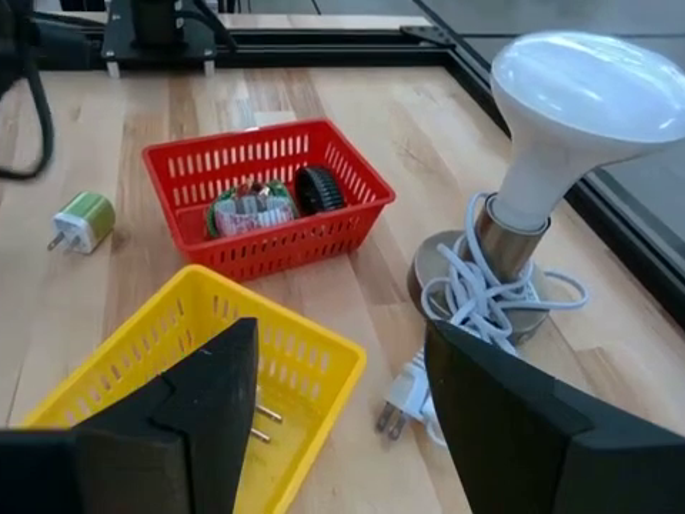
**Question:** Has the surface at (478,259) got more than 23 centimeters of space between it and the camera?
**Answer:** yes

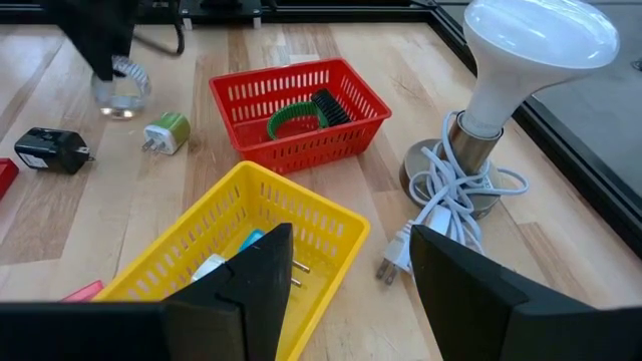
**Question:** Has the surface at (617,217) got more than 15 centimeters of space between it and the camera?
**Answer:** yes

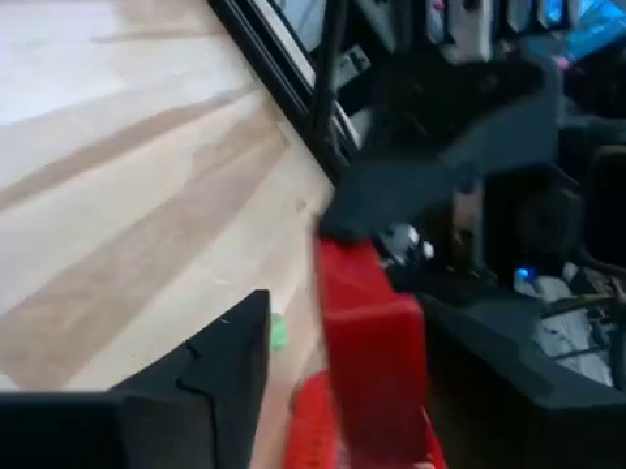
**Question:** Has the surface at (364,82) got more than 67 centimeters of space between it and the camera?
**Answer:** yes

